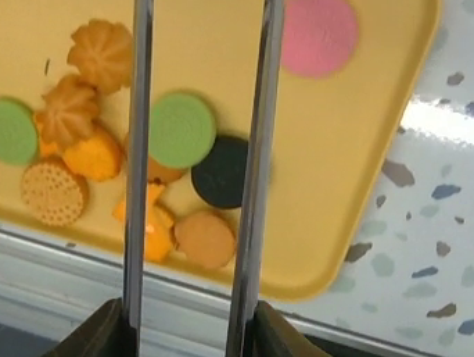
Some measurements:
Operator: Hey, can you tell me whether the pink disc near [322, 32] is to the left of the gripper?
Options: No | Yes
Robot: No
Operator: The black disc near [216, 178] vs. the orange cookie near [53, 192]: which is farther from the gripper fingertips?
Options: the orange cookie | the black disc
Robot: the orange cookie
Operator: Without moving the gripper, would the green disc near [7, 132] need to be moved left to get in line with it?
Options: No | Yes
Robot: No
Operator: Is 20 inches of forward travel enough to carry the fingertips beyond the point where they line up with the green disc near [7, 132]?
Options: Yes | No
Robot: Yes
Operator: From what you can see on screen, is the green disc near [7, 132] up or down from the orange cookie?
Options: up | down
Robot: up
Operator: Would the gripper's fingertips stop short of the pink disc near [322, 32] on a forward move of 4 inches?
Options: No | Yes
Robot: Yes
